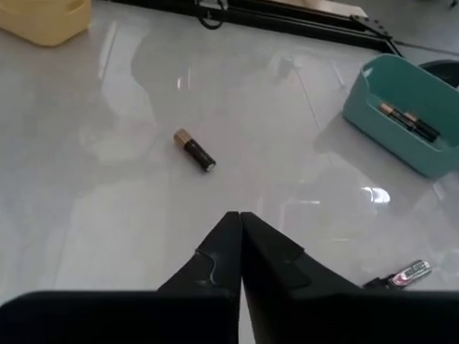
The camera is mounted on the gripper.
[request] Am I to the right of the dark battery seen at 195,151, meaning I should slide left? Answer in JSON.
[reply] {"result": true}
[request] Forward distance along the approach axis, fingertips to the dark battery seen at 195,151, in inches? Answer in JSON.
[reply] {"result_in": 7}
